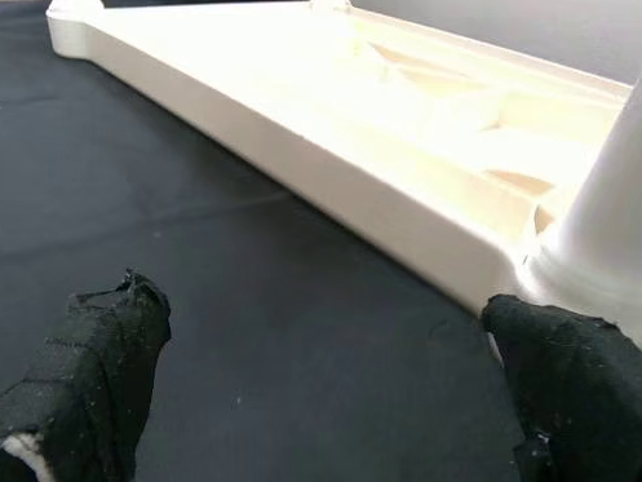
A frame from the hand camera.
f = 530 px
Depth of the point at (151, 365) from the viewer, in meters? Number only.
0.089
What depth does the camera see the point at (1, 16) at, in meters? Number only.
0.559
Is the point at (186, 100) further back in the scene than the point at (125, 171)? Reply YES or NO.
YES.
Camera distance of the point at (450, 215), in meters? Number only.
0.226
